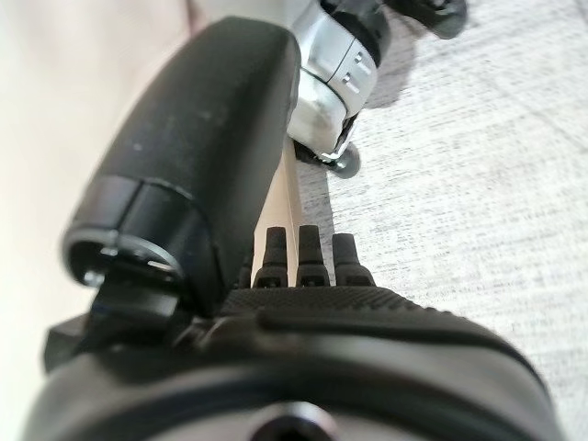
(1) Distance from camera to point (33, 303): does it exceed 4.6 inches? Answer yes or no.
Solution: yes
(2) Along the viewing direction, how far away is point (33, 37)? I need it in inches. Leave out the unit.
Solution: 9.4
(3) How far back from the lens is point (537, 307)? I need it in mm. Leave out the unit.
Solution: 509
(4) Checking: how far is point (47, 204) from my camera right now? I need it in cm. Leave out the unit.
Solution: 22.7
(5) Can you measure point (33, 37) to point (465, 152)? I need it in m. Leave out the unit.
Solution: 0.638
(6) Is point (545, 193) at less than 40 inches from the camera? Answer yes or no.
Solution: yes
